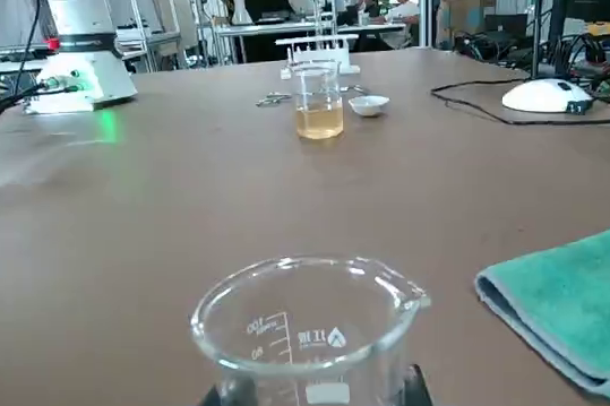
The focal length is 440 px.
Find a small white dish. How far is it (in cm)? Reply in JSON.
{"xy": [367, 105], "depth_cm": 72.1}
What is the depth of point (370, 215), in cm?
39.5
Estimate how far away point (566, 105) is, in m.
0.671
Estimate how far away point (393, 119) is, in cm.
71.2
